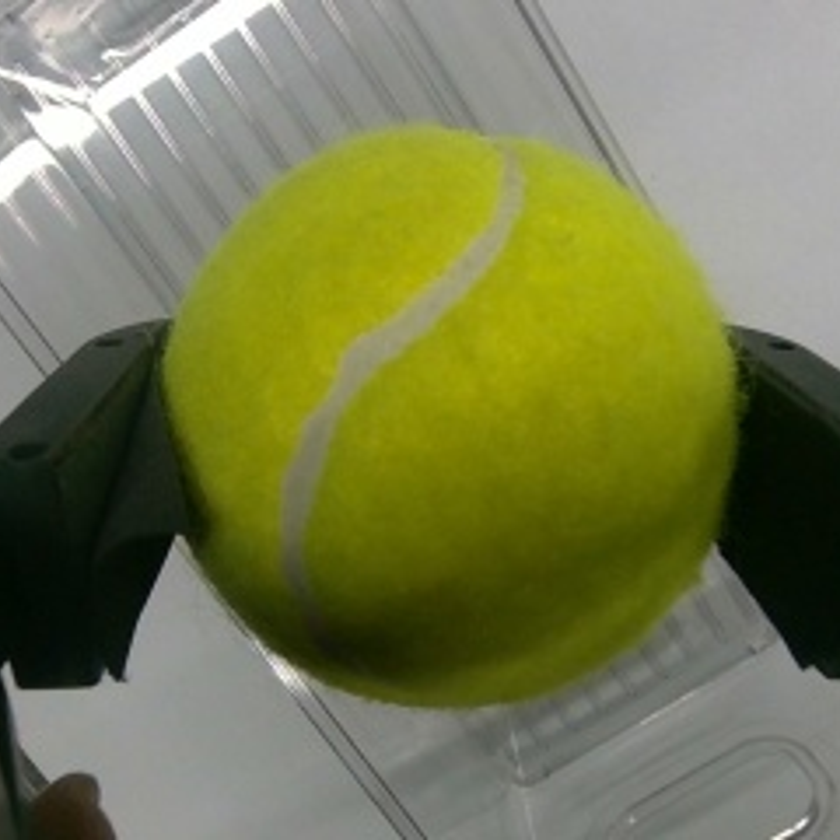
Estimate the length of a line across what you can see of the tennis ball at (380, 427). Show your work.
Physical size ≈ 5.4 cm
Opposite edges: (185, 463), (732, 364)
Apparent size = √((732 - 185)² + (463 - 364)²) = 556 px
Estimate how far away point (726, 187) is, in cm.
19.2
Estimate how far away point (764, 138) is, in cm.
18.9
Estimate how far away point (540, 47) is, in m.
0.184
